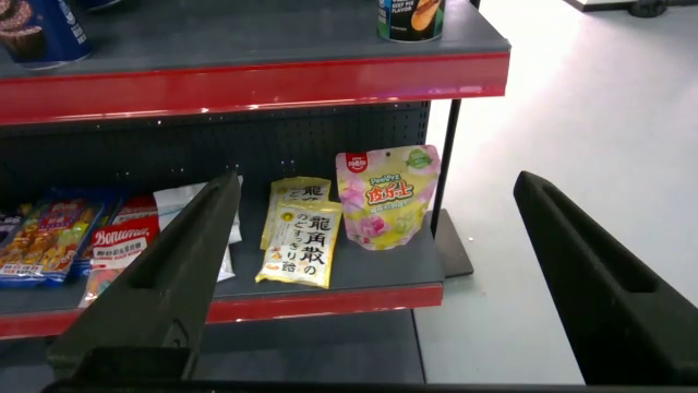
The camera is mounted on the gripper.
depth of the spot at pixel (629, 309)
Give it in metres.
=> 0.076 m
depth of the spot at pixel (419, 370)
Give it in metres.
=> 0.918 m
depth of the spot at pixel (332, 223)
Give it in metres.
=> 0.716 m
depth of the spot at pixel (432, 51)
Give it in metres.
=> 0.328 m
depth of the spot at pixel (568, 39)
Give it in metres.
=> 2.389 m
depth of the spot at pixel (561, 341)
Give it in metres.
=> 1.097 m
